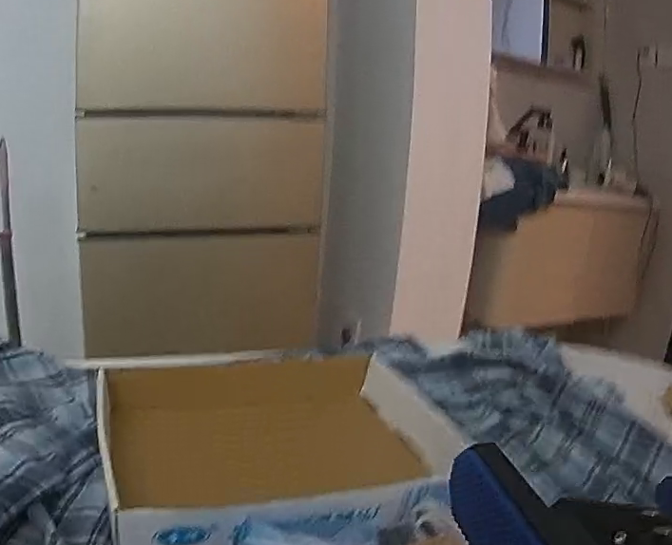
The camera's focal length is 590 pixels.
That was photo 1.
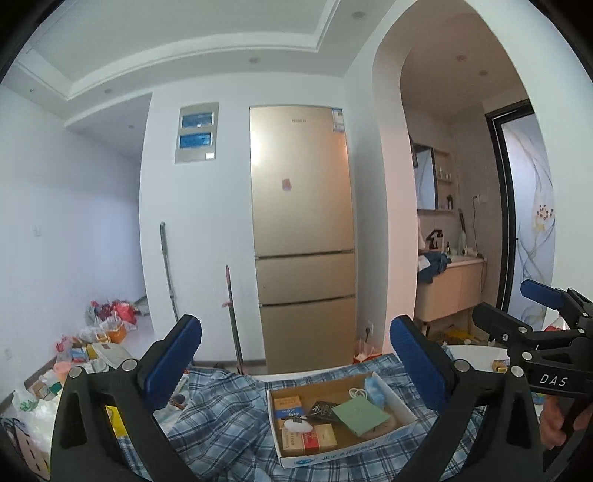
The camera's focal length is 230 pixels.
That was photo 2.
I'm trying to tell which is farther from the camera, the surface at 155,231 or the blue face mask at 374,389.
The surface at 155,231 is deeper.

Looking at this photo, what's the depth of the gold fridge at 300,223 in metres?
Depth: 1.14m.

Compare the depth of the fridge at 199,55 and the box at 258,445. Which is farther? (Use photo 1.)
It's the fridge.

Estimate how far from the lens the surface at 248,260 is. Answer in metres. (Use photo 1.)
I'd say 1.25m.

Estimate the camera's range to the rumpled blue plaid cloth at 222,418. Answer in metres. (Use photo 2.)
It's about 0.33m away.

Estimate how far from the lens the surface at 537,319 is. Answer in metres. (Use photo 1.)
I'd estimate 1.78m.

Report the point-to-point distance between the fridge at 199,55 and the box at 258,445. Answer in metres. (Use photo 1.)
Looks like 0.89m.

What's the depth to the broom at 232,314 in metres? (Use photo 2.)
That's 1.31m.

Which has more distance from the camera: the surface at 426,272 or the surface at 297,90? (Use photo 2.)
The surface at 297,90 is the farther one.

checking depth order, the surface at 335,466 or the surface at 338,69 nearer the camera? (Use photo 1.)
The surface at 335,466 is closest.

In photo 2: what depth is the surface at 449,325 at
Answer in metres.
About 1.97m.

